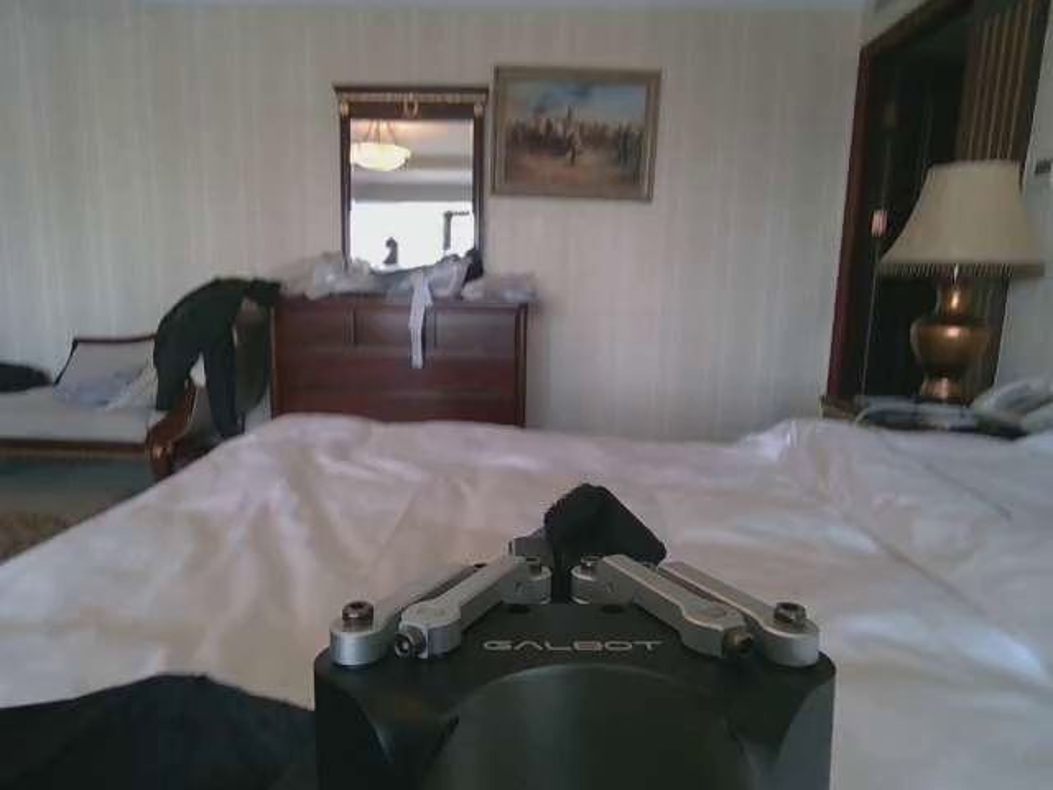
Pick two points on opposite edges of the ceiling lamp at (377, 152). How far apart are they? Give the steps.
Real size ≈ 20.9 cm
Edges: (363, 167), (394, 137)
Size in pixels = √((394 - 363)² + (167 - 137)²) = 43 px
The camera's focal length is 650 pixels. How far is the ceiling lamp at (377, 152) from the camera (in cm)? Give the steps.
Depth = focal length × real size / size in pixels = 650 × 20.9 / 43 = 315.9 cm
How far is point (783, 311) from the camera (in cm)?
329.9
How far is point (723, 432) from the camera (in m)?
3.405
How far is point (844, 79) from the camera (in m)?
3.112
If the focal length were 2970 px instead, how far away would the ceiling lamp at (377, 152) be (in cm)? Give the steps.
Depth = focal length × real size / size in pixels = 2970 × 20.9 / 43 = 1443.6 cm
